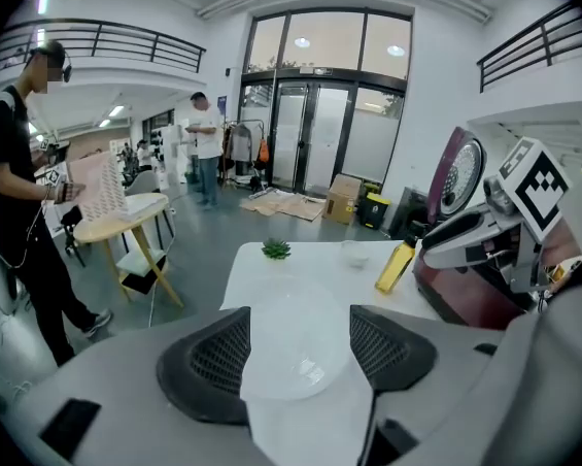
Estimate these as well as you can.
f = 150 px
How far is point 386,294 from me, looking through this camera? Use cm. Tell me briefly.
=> The depth of point 386,294 is 36.0 centimeters.
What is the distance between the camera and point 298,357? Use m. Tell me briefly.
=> The camera is separated from point 298,357 by 0.219 meters.
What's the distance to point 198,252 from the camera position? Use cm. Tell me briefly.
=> The distance between the lens and point 198,252 is 149.9 centimeters.
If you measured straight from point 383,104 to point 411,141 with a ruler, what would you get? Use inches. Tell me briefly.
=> The real-world distance between point 383,104 and point 411,141 is approximately 34.4 inches.
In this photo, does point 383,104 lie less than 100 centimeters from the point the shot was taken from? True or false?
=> false
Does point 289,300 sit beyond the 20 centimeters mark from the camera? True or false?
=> true
